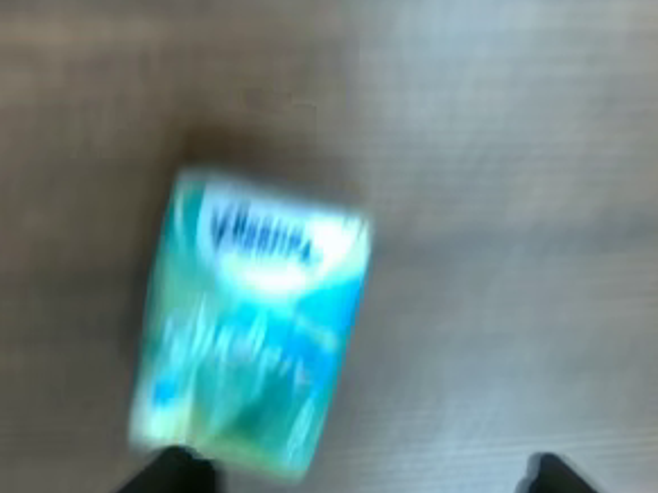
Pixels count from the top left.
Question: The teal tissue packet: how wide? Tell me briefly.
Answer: The real-world width of the teal tissue packet is close to 5.3 cm.

